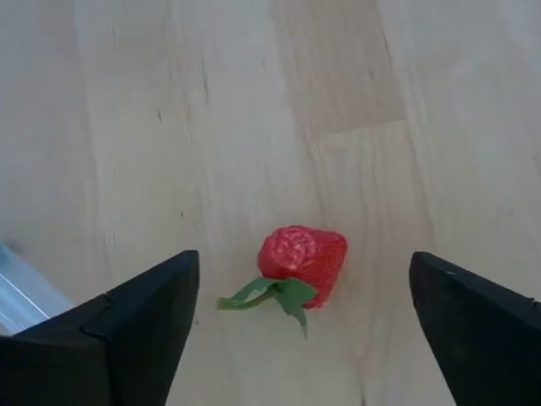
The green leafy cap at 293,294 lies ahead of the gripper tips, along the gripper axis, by 1.8 cm.
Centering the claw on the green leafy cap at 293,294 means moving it 0.1 cm left and 2.0 cm down.
